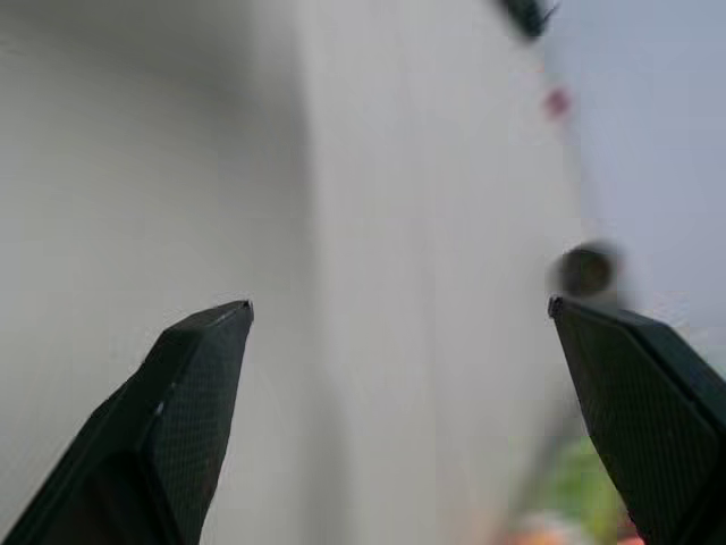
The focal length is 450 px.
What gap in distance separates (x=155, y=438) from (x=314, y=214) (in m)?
0.16

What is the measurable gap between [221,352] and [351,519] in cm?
12.3

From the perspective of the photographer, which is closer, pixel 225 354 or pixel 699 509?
pixel 699 509

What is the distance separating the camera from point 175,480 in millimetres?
62

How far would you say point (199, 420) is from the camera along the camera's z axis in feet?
0.23

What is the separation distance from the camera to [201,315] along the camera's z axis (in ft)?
0.29

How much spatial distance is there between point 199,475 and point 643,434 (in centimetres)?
6.9

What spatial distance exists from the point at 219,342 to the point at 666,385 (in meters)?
0.07

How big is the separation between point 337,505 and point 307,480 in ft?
0.07

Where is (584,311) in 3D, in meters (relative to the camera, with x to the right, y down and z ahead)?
(0.045, 0.008, 0.087)

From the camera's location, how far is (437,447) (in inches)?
8.76

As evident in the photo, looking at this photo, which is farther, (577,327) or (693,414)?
(577,327)

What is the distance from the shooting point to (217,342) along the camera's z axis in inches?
3.08

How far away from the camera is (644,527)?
2.69 inches

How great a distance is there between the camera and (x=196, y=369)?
69 mm

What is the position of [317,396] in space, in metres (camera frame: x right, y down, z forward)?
(-0.016, 0.049, 0.175)

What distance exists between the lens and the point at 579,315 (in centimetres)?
8.9

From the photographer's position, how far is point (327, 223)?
0.21 meters

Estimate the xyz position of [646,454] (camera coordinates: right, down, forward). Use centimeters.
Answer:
(4.4, 2.8, 6.7)

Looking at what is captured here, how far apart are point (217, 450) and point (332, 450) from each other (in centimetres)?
10.3
